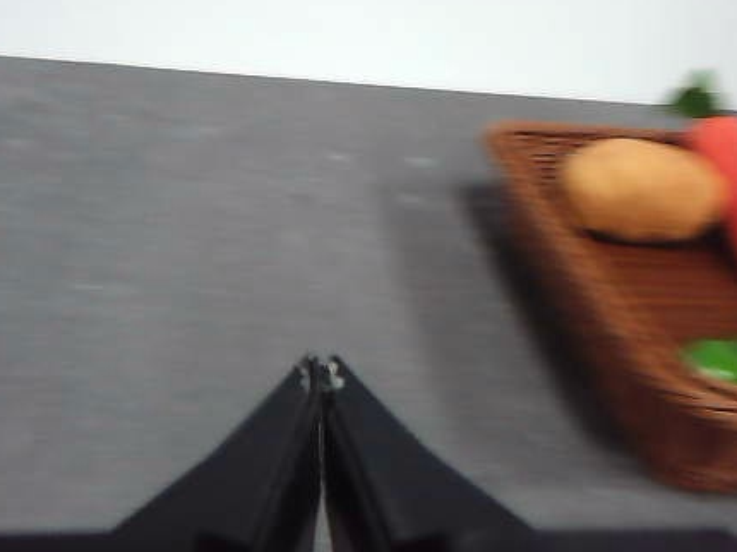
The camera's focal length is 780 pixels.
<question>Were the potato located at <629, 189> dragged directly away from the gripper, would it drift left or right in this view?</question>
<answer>right</answer>
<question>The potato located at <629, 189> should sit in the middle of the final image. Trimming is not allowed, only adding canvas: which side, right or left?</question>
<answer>right</answer>
